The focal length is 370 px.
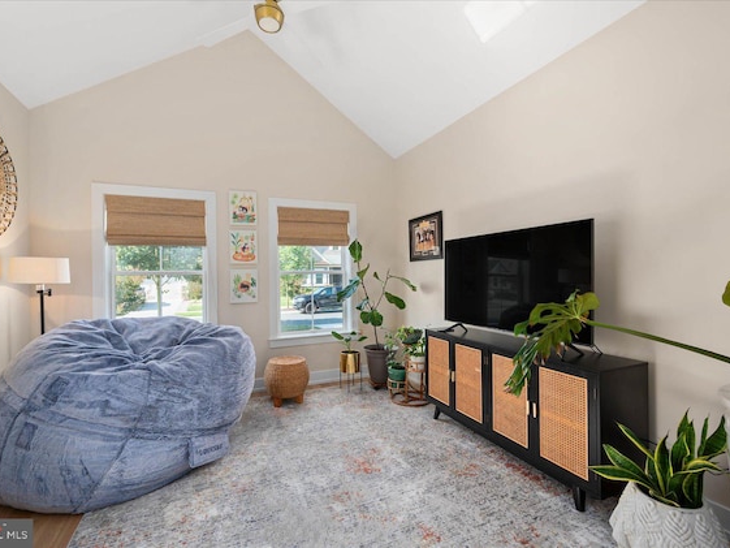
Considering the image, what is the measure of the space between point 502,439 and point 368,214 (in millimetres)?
2930

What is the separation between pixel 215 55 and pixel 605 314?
428 cm

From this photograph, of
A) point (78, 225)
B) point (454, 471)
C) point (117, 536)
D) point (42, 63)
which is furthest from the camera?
point (78, 225)

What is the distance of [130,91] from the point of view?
3.57 metres

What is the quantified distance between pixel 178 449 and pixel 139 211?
7.81ft

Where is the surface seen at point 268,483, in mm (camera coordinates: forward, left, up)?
(2227, 581, -1263)

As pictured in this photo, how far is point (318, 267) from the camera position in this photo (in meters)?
4.42

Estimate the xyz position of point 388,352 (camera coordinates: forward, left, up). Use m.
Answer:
(4.11, -0.26, -0.87)

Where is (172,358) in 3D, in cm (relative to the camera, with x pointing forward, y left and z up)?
(239, 125, -55)

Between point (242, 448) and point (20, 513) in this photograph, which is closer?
point (20, 513)

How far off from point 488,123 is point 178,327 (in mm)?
3096

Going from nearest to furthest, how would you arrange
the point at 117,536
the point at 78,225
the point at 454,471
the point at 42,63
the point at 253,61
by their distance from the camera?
the point at 117,536, the point at 454,471, the point at 42,63, the point at 78,225, the point at 253,61

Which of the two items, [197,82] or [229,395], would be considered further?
[197,82]

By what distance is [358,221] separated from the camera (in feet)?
14.9

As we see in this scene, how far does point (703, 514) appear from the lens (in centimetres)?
144

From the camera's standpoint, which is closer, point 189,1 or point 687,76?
point 687,76

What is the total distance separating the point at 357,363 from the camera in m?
4.05

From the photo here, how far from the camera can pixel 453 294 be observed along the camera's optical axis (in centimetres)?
325

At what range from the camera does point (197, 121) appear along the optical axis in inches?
150

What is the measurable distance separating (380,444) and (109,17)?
147 inches

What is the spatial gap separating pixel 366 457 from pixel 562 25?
3.10m

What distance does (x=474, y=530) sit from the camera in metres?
1.81

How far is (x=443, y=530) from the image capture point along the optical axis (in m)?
1.81
